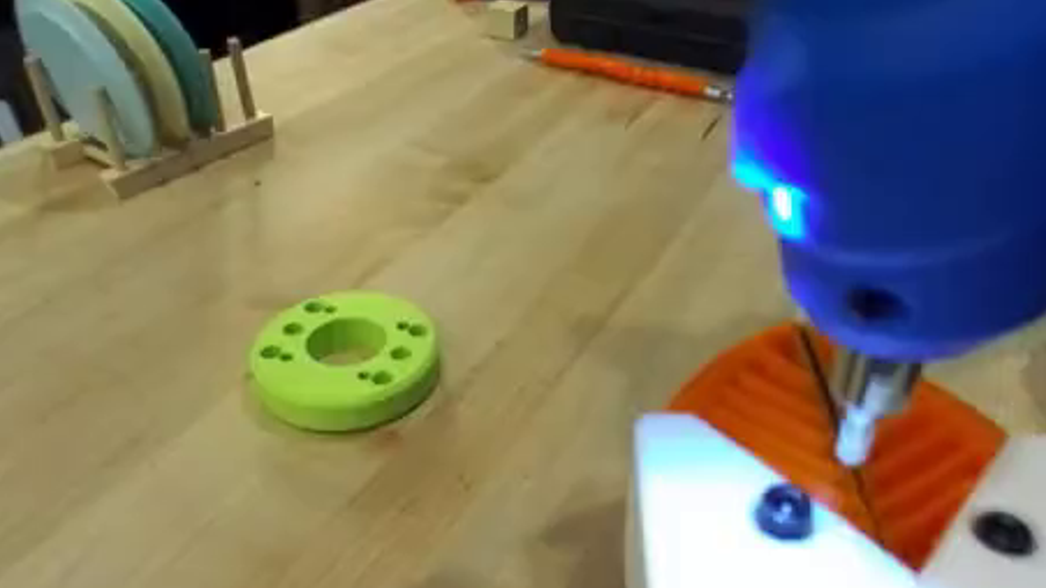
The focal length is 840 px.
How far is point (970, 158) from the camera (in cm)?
8.2
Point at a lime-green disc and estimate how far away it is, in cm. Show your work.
Pixel: (348, 364)
Edges: (248, 362), (438, 362)
Apparent size = 438 - 248 = 190 px
Real size ≈ 8.7 cm
Depth = focal length × real size / apparent size = 840 × 8.7 / 190 = 38.5 cm
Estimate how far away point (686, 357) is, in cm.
45.1
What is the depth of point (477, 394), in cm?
41.6
